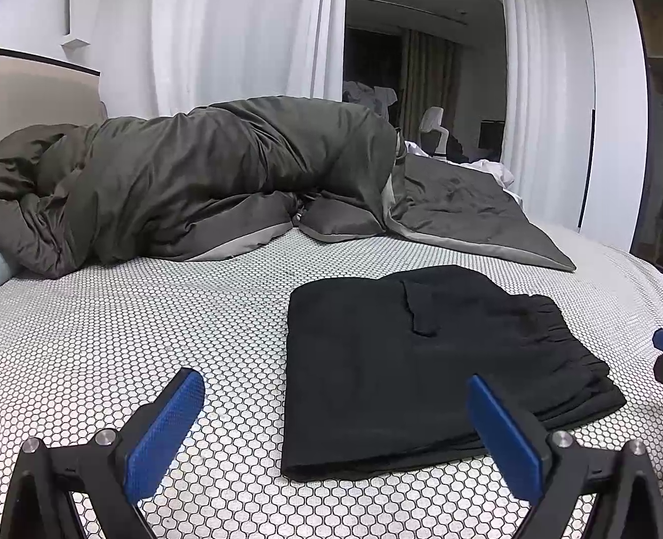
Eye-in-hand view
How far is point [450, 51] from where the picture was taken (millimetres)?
2339 millimetres
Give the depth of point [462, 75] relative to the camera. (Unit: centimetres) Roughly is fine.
253 centimetres
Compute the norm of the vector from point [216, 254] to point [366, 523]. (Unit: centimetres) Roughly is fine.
52 centimetres
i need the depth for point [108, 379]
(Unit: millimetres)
217 millimetres
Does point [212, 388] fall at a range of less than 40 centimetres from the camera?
Yep
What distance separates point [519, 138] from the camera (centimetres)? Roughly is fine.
150 centimetres
